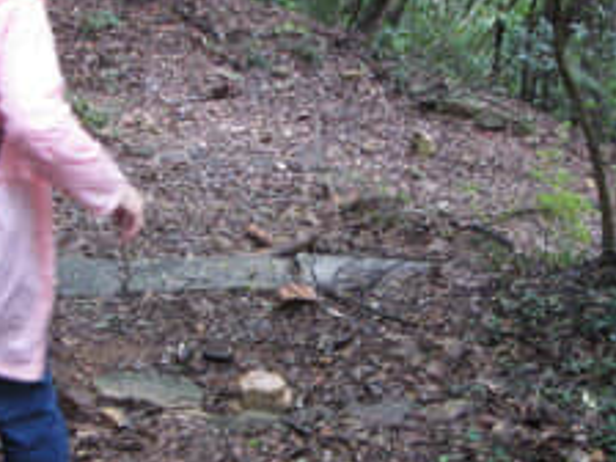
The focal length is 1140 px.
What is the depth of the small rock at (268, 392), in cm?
474.2
